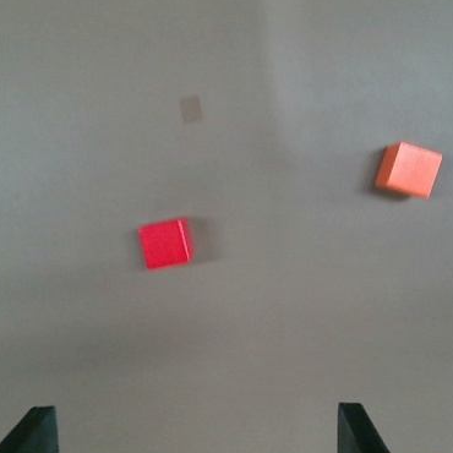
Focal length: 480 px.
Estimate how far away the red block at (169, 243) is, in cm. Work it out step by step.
Physical size ≈ 5.5 cm
Edges: (143, 249), (191, 238)
Size in pixels = sqrt((191 - 143)^2 + (249 - 238)^2) = 49 px
Depth = focal length * physical size / size in pixels = 480 * 5.5 / 49 = 53.9 cm
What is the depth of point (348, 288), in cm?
58.3
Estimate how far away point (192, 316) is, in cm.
59.0
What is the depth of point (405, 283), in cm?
58.2
